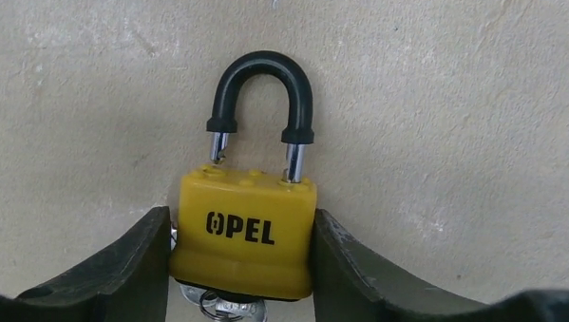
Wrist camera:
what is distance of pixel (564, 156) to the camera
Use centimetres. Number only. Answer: 15.3
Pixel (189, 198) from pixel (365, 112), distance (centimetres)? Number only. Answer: 6.8
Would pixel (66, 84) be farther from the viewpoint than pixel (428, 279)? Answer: Nope.
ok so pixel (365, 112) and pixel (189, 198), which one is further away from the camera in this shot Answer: pixel (365, 112)
